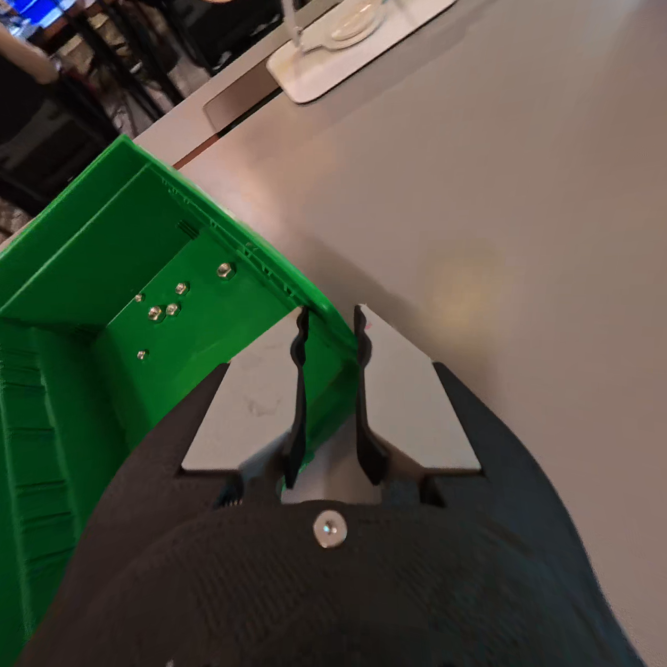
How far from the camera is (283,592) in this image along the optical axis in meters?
0.04

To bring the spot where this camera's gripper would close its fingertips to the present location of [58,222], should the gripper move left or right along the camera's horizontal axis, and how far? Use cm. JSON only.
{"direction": "left", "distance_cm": 23.2}

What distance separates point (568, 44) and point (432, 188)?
17.6cm

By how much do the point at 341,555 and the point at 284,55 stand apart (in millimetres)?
571

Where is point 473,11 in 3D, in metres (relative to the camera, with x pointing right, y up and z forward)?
(0.153, 0.351, 0.305)

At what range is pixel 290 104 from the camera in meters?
0.36

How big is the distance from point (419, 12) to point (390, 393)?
0.48 m

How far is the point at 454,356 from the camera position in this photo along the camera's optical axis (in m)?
0.19

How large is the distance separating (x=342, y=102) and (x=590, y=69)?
22.9cm

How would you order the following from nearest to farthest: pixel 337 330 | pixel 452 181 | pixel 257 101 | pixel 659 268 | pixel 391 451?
pixel 391 451 < pixel 337 330 < pixel 659 268 < pixel 452 181 < pixel 257 101

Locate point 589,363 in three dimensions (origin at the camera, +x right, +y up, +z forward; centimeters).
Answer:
(14.6, -1.7, 16.0)

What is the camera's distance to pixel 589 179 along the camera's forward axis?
19.8 centimetres

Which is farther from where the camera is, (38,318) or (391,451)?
(38,318)

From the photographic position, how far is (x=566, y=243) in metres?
0.19

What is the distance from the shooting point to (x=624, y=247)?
17.5 centimetres

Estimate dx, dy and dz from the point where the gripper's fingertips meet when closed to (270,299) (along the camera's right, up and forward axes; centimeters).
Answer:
(-5.4, 1.5, 8.9)

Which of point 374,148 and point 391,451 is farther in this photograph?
point 374,148

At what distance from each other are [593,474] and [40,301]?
42.5 cm

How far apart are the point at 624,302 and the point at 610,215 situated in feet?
0.21

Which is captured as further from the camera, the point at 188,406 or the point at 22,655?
the point at 188,406

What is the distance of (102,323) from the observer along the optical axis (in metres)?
0.29

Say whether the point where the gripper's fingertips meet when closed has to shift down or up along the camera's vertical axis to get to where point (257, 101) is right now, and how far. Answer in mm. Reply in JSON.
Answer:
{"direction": "up", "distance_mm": 310}

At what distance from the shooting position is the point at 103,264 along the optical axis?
10.59 inches

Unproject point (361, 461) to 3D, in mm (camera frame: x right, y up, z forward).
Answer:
(8, -36, 79)

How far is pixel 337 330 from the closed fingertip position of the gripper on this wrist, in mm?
23

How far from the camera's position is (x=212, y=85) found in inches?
18.09

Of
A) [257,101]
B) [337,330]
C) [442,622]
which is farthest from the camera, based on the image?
[257,101]
